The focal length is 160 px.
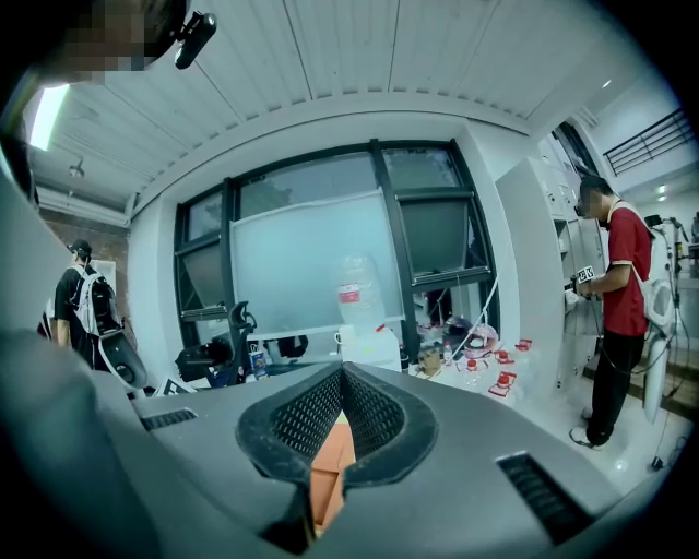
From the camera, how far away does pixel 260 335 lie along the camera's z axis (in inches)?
58.09

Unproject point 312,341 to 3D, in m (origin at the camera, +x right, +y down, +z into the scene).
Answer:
(-0.349, 0.590, 1.573)

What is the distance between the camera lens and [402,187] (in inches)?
57.64

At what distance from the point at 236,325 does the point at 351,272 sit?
0.756 m

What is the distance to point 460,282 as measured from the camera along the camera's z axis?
1305 millimetres

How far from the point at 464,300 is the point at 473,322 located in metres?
0.273

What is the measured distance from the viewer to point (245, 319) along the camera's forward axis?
3.333ft

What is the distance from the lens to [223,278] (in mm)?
1397

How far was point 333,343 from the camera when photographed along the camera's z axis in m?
1.565

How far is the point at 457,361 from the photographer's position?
3.722 ft

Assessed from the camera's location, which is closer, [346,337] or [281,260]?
[346,337]

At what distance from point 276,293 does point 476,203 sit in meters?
2.122

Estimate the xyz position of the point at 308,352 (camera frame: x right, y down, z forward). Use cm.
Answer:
(-40.1, 71.4, 158.2)

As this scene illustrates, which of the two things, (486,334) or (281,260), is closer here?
(486,334)

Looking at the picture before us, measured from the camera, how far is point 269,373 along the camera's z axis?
1.383 m

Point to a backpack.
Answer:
(82, 312)

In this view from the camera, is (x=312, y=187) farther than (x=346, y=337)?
Yes

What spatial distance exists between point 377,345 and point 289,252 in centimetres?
112.2
